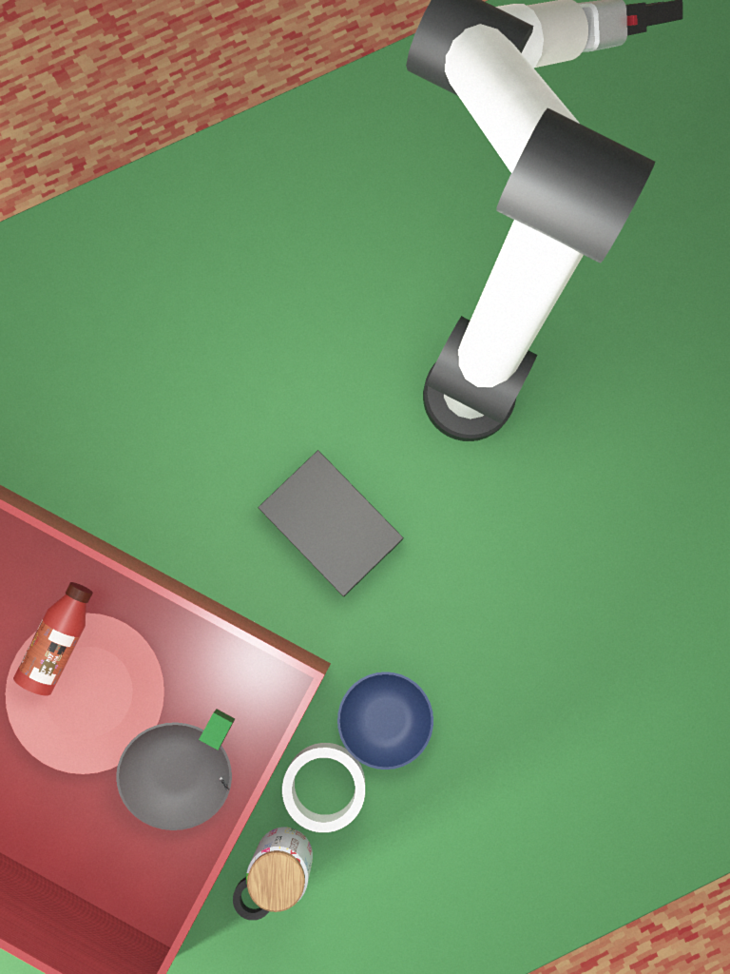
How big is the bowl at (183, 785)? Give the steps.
Physical span ≈ 13.4 cm
Edge pixels: (131, 741), (215, 812)
Span in pixels = sqrt((215 - 131)^2 + (812 - 741)^2) = 110 px
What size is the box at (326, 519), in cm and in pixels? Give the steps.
Physical span ≈ 15.0 cm
Edge pixels: (288, 479), (373, 567)
Span in pixels = sqrt((373 - 288)^2 + (567 - 479)^2) = 122 px
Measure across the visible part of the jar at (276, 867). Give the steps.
Physical span ≈ 6.5 cm
Edge pixels: (253, 858), (307, 881)
Span in pixels = sqrt((307 - 253)^2 + (881 - 858)^2) = 59 px
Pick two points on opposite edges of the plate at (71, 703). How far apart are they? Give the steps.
Physical span ≈ 19.4 cm
Edge pixels: (27, 750), (138, 633)
Span in pixels = sqrt((138 - 27)^2 + (750 - 633)^2) = 161 px
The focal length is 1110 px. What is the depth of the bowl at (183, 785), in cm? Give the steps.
Distance from the camera = focal length * physical span / span in pixels = 1110 * 13.4 / 110 = 135.2 cm
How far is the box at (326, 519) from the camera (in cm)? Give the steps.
Distance from the camera = focal length * physical span / span in pixels = 1110 * 15.0 / 122 = 136.5 cm
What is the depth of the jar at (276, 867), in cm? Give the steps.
Distance from the camera = focal length * physical span / span in pixels = 1110 * 6.5 / 59 = 122.3 cm
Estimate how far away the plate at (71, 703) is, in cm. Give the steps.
Distance from the camera = focal length * physical span / span in pixels = 1110 * 19.4 / 161 = 133.8 cm
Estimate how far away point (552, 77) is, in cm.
146.2
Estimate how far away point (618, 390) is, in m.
1.418
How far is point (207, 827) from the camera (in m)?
1.359
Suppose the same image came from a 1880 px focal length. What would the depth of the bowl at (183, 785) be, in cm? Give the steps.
Distance from the camera = focal length * physical span / span in pixels = 1880 * 13.4 / 110 = 229.0 cm
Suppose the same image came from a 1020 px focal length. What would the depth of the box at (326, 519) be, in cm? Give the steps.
Distance from the camera = focal length * physical span / span in pixels = 1020 * 15.0 / 122 = 125.4 cm
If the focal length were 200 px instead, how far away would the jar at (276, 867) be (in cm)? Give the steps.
Distance from the camera = focal length * physical span / span in pixels = 200 * 6.5 / 59 = 22.0 cm
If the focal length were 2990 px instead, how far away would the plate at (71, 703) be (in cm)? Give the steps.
Distance from the camera = focal length * physical span / span in pixels = 2990 * 19.4 / 161 = 360.3 cm
